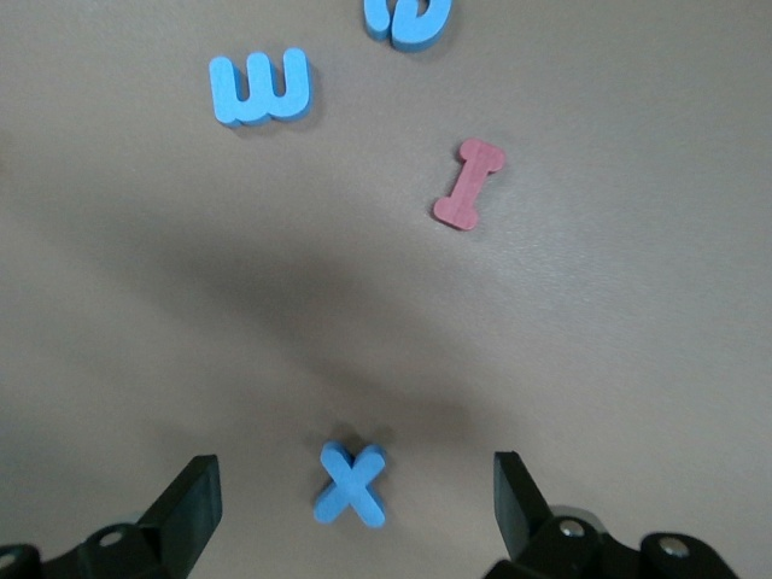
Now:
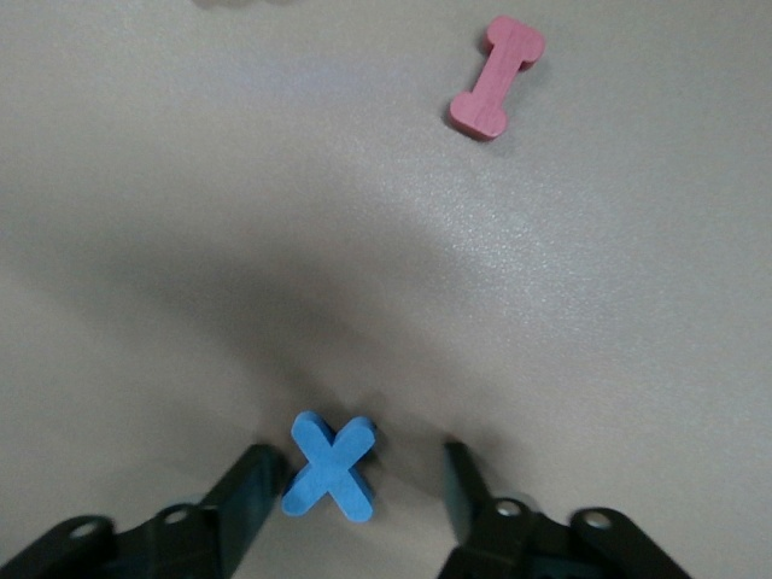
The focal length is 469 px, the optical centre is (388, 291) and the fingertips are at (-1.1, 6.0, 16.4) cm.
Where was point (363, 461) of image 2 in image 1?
[377, 480]
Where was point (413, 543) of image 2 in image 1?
[417, 542]
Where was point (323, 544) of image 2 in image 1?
[349, 545]
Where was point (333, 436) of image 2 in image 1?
[352, 460]
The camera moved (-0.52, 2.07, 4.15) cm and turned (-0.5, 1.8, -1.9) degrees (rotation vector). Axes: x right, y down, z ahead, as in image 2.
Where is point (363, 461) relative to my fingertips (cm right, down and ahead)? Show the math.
In image 1: (377, 480)
Lens distortion: small, but the point shifts too little to triangulate reliably
Estimated depth ≈ 14.8 cm
Right of the camera = (x − centre x) × depth / focal length = (363 − 388) × 14.8 / 469 = -0.8 cm
Down from the camera = (y − centre y) × depth / focal length = (461 − 291) × 14.8 / 469 = 5.4 cm
Offset = (right, down, depth) − fingertips = (-0.8, 5.4, 14.8) − (-1.1, 6.0, 16.4) = (0.3, -0.6, -1.6) cm
Between the fingers? yes
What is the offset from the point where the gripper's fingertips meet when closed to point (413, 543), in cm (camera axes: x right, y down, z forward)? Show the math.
In image 1: (417, 542)
Lens distortion: small
Corrected for the turn = (417, 542) rotated by (0.5, -1.8, 1.9) degrees = (394, 537)
Shift in x = 394 − 413 = -19 px
Pixels from centre = 394 − 388 = 6 px
Depth = (focal length × move right − pixels from centre × move ahead) / shift = (469 × (-0.52) − 6 × 4.15) / (-19) = (-243.88 − 24.9) / (-19) = -268.78 / (-19) = 14.1 cm
Right of the camera = (x − centre x) × depth / focal length = (413 − 388) × 14.1 / 469 = 0.8 cm
Down from the camera = (y − centre y) × depth / focal length = (543 − 291) × 14.1 / 469 = 7.6 cm
Offset = (right, down, depth) − fingertips = (0.8, 7.6, 14.1) − (-1.1, 6.0, 16.4) = (1.9, 1.6, -2.3) cm
Between the fingers? maybe
